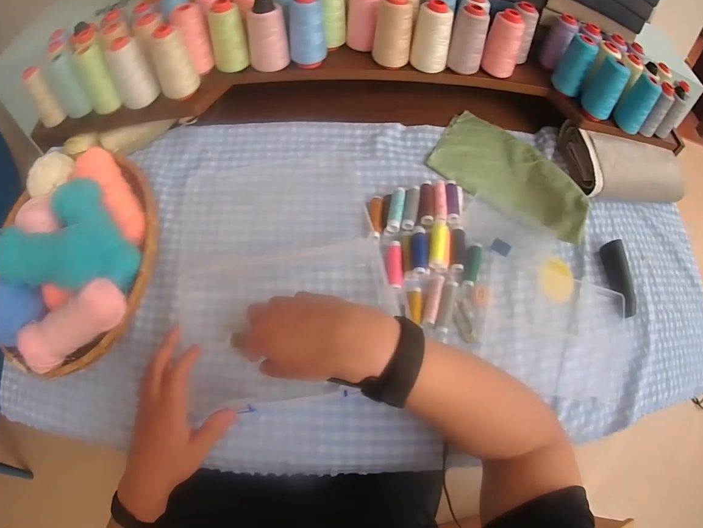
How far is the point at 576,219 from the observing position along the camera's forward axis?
17.62 inches

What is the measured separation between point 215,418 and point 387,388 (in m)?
0.177

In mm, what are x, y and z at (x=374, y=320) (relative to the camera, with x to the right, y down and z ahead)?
(18, 44, 291)

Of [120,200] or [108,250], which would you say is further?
[120,200]

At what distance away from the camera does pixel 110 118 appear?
44.4cm

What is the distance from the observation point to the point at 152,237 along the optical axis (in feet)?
1.239

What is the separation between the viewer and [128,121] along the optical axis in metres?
0.451

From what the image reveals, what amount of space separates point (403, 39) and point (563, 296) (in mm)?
406

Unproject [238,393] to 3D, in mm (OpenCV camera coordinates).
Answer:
(-123, 145, 387)

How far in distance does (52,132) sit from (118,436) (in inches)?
18.66

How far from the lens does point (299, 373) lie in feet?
0.976

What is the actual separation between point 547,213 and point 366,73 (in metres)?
0.325

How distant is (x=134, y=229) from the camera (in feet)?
1.234

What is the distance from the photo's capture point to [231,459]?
36.2 cm

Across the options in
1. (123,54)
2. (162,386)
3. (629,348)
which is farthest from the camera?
(629,348)

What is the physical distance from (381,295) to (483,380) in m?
0.179

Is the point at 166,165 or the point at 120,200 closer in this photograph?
the point at 120,200

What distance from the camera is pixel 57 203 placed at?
1.068 feet

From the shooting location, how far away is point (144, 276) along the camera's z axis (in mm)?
359

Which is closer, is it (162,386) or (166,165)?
(162,386)

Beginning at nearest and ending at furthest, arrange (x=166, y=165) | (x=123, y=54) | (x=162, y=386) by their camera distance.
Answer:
(x=162, y=386), (x=123, y=54), (x=166, y=165)

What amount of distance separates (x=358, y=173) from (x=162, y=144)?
31.2 centimetres

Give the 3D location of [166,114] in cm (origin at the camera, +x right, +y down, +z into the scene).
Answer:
(-25.4, -21.0, 44.9)
